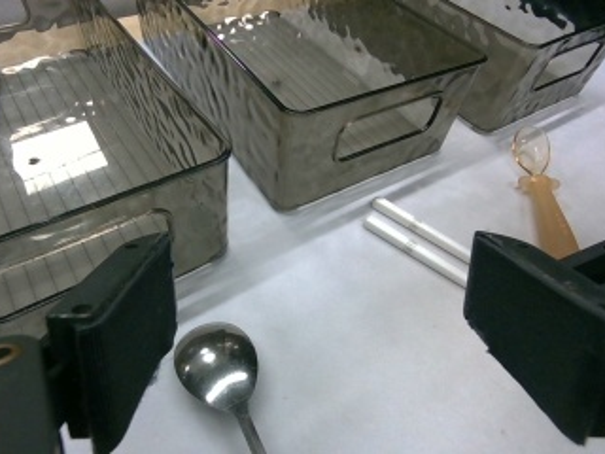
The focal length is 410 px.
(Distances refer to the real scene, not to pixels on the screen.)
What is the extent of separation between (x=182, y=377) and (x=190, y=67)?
0.222 m

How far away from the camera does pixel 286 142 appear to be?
21.9cm

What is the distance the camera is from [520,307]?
0.081 m

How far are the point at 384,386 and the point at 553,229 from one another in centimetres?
15.2

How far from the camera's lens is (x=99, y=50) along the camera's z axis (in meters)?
0.306

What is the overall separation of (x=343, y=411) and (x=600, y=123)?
0.355 meters

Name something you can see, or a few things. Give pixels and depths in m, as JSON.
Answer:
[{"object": "metal spoon", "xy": [220, 366], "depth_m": 0.181}]

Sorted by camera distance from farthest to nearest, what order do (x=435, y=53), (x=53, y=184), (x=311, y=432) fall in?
(x=435, y=53)
(x=53, y=184)
(x=311, y=432)

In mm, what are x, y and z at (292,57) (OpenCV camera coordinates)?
(-10, -159, 385)

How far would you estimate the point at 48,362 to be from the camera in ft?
0.206

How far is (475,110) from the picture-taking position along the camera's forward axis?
33.8 centimetres

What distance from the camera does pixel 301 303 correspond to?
22.2 cm

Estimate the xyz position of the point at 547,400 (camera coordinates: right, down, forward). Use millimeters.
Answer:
(44, 32, 76)

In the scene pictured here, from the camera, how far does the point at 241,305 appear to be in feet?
0.709

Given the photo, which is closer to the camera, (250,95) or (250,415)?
(250,415)

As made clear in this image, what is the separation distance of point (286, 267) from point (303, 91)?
0.590ft

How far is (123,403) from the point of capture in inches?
2.77

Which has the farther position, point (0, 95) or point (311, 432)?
point (0, 95)
